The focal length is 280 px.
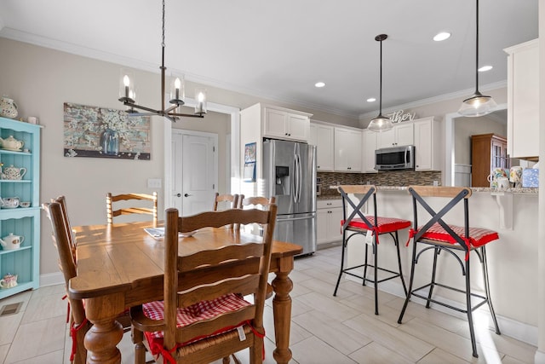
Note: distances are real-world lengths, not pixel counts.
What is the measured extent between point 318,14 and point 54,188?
127 inches

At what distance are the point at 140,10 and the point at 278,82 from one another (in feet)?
7.04

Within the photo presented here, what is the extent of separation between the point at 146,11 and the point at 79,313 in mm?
2406

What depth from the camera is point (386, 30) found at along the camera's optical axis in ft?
9.02

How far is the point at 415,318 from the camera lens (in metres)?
2.25

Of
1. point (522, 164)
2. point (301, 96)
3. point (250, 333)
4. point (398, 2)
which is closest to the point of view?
point (250, 333)

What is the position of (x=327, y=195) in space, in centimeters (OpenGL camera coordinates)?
(110, -27, -555)

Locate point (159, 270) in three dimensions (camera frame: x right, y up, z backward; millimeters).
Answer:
(-469, -368, -1147)

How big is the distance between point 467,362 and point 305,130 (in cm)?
352

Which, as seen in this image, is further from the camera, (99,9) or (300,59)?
(300,59)

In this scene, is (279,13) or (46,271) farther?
(46,271)

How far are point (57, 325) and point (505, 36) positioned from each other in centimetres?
484

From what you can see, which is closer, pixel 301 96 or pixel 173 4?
pixel 173 4

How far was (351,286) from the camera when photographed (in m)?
2.95

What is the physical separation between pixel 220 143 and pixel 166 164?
2.17 metres

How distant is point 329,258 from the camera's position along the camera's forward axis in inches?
163

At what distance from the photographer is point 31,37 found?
9.27 ft

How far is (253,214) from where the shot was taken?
1127 millimetres

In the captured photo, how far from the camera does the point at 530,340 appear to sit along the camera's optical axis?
1891 mm

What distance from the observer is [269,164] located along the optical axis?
13.0 feet

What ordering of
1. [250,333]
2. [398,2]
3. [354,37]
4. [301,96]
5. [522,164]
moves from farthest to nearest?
1. [522,164]
2. [301,96]
3. [354,37]
4. [398,2]
5. [250,333]

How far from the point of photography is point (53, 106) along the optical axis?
2.97 metres

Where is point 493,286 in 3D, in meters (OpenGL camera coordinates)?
(1.69, -0.80, -2.12)
